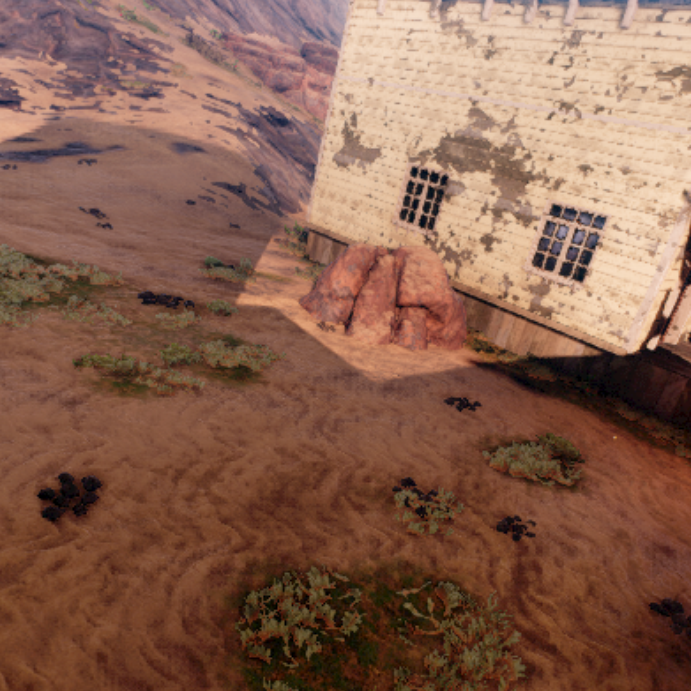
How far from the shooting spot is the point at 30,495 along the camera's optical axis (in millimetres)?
4778

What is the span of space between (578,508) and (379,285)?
20.2 ft

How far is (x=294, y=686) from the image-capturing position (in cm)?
356

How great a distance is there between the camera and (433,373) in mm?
10097

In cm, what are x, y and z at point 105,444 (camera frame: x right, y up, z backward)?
(-239, -100, -573)

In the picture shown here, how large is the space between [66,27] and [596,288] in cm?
3044

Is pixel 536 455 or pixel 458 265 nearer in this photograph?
pixel 536 455

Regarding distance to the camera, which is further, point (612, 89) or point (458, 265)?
point (458, 265)

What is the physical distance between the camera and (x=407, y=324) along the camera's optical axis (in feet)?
37.3

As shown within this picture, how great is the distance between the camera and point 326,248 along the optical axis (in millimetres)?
16924

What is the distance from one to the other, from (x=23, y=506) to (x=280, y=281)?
31.8ft

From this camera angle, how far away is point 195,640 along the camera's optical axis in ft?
12.4

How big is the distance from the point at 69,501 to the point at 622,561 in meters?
5.45

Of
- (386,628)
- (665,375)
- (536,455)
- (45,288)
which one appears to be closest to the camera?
(386,628)

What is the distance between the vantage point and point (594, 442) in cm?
875

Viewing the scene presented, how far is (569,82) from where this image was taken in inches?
452

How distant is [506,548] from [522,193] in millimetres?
8919

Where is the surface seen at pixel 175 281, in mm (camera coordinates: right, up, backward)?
(-3404, 1258, -11748)

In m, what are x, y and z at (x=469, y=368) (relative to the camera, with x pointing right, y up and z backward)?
(2.44, -0.47, -10.90)

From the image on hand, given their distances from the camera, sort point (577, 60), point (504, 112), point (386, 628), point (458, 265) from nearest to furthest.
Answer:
point (386, 628) → point (577, 60) → point (504, 112) → point (458, 265)

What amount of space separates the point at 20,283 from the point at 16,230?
3676 mm

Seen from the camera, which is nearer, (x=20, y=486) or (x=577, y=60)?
(x=20, y=486)

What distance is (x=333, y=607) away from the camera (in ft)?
14.1
